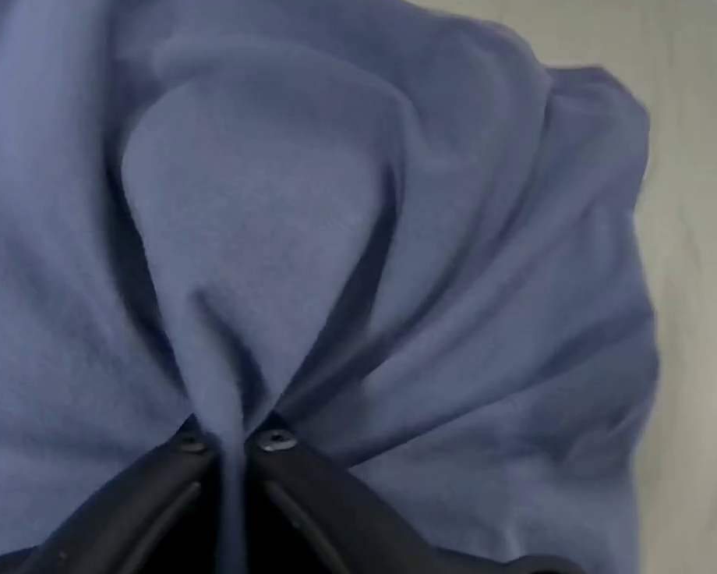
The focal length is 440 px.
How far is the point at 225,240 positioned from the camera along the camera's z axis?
0.10 m

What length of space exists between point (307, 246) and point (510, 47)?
0.12m

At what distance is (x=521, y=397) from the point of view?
13.1cm

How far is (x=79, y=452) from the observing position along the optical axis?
3.47 inches

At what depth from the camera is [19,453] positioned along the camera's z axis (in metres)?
0.08

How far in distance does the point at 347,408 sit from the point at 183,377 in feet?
0.14

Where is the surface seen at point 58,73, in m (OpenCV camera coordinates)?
(-0.088, -0.064, 0.101)

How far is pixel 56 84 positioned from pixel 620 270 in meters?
0.20

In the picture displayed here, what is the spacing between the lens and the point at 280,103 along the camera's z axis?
0.417ft

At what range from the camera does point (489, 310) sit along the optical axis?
131mm

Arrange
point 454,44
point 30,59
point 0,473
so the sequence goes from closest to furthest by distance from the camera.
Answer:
point 0,473
point 30,59
point 454,44

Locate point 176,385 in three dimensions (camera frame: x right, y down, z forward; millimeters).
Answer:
(-42, 24, 97)

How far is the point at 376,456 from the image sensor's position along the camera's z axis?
11.7cm

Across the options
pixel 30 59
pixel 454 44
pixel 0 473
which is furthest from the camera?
pixel 454 44

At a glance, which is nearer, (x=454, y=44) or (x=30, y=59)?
(x=30, y=59)

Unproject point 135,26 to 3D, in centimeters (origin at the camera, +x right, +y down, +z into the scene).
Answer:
(-7.7, -9.6, 12.8)

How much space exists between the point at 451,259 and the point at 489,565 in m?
0.08

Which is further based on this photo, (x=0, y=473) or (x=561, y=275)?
(x=561, y=275)

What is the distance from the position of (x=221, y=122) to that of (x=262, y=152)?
0.053ft

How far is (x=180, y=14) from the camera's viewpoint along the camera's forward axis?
13.7 centimetres

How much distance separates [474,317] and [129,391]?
9.5cm

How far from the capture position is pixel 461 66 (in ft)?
0.49
